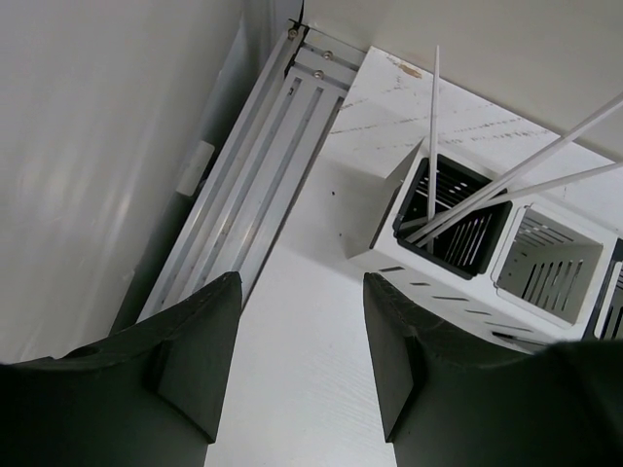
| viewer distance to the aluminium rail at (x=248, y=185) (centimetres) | 45.6 |
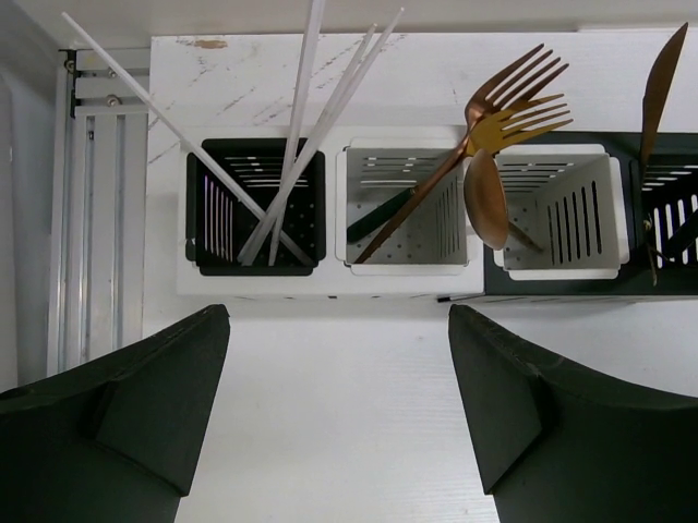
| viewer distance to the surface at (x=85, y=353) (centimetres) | 39.2 |
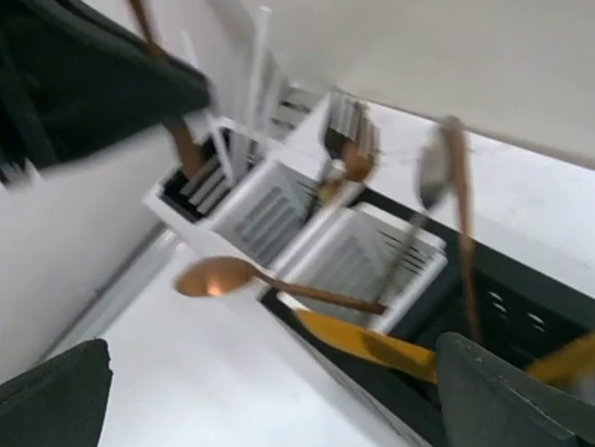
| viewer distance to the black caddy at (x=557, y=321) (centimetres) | 29.1 |
